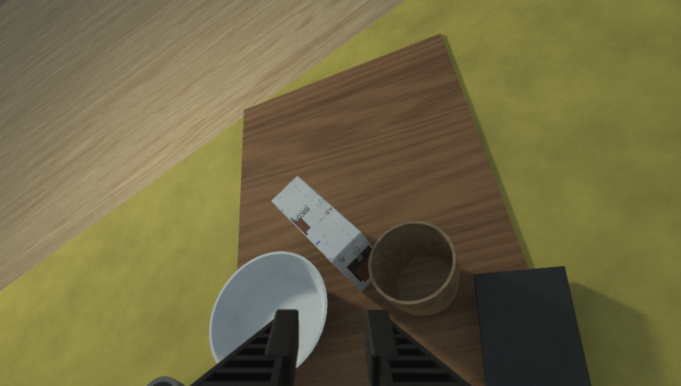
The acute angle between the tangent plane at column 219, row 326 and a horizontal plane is 63°.
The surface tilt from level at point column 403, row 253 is 78°.
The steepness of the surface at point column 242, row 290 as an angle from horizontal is 62°.
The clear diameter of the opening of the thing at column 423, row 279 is 2.4 in.
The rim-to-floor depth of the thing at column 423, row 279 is 1.9 in.
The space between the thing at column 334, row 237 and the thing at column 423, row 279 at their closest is 0.3 in.
